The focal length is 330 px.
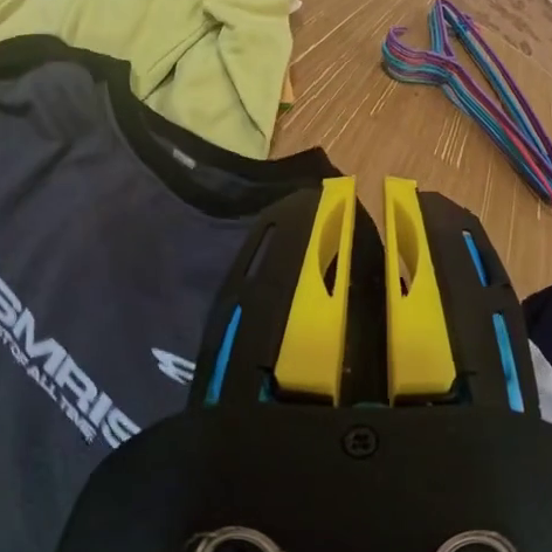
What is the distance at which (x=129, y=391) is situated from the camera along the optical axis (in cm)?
24.3

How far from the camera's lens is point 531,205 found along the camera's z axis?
385 millimetres

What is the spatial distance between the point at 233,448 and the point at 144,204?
269mm

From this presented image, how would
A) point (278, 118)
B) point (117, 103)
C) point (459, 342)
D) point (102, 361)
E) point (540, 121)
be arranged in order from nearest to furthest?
point (459, 342)
point (102, 361)
point (117, 103)
point (278, 118)
point (540, 121)

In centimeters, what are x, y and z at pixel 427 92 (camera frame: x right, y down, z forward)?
(23.4, -28.3, 42.3)

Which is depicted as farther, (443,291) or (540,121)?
(540,121)

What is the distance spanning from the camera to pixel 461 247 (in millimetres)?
79

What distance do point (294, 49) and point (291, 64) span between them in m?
0.04

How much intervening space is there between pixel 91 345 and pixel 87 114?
213 mm

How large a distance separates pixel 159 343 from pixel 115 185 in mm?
142

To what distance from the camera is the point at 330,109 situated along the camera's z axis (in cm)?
38.2

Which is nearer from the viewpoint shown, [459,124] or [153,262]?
[153,262]

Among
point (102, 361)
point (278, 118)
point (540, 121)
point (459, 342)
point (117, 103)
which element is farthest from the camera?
point (540, 121)

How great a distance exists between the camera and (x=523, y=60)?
54.3cm

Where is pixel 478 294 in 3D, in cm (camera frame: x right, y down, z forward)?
(4.7, 0.7, 7.0)

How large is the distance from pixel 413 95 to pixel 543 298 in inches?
13.95

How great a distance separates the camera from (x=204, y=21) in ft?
1.07

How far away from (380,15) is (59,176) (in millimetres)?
623

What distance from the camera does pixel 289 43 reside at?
1.076 ft

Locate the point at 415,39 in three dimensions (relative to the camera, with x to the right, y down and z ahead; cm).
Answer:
(25.3, -44.3, 47.1)

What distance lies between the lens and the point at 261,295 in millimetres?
82

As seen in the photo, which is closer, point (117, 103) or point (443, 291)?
point (443, 291)

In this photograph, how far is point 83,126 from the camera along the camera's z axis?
0.919ft
